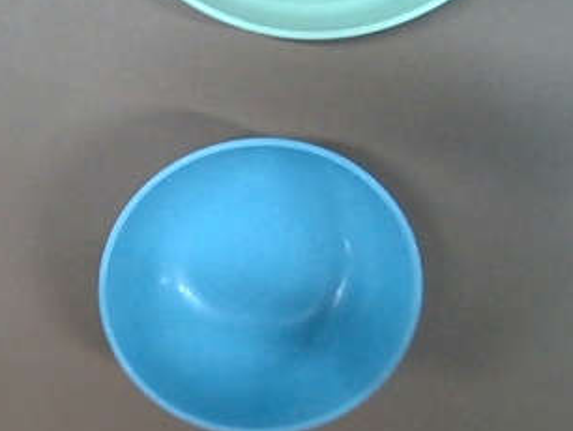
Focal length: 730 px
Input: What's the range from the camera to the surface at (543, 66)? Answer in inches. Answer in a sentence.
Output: In camera coordinates, the surface at (543, 66) has a depth of 13.5 inches.
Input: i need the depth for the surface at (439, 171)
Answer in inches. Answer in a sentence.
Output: The range from the camera to the surface at (439, 171) is 13.9 inches.
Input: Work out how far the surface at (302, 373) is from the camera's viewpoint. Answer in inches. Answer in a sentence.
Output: The surface at (302, 373) lies at roughly 13.5 inches from the camera.
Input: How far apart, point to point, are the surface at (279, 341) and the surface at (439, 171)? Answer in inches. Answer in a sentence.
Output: The direct distance between the surface at (279, 341) and the surface at (439, 171) works out to 4.3 inches.
